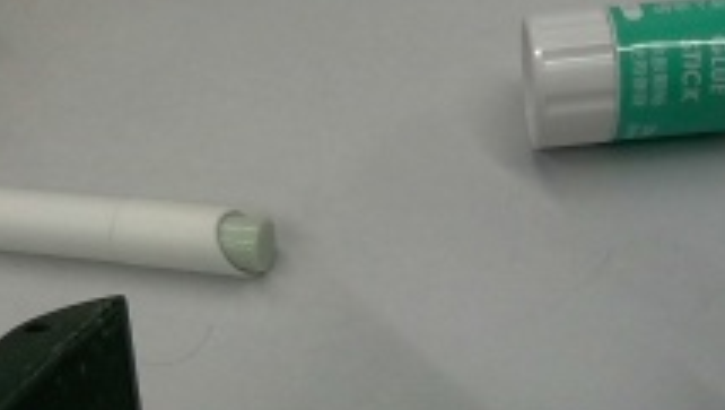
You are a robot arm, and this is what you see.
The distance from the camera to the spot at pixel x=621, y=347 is 12 cm.
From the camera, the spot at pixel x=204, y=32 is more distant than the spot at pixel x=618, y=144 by 4 cm.
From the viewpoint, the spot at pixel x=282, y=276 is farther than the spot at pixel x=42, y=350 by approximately 6 cm.
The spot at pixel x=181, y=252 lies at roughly 14 cm from the camera.
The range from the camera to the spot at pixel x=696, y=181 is 14 cm.
